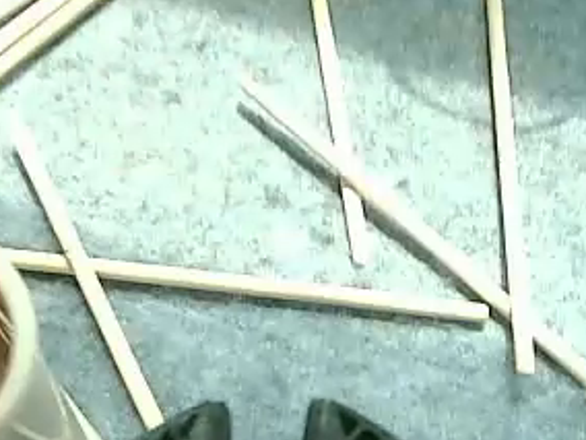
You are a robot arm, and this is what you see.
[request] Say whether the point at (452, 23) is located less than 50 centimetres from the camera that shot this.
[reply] Yes
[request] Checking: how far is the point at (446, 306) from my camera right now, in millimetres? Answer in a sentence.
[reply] In this image, the depth of the point at (446, 306) is roughly 296 millimetres.
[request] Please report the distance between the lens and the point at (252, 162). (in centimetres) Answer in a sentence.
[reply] Along the camera's viewing axis, the point at (252, 162) is 31.4 centimetres out.
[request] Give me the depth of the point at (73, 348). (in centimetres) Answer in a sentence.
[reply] The camera is separated from the point at (73, 348) by 28.5 centimetres.
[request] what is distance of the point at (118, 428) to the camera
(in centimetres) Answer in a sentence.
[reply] From where the picture was taken, the point at (118, 428) is about 27.8 centimetres away.
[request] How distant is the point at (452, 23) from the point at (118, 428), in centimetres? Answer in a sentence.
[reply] In the real scene, the point at (118, 428) and the point at (452, 23) are separated by 18.4 centimetres, point to point.
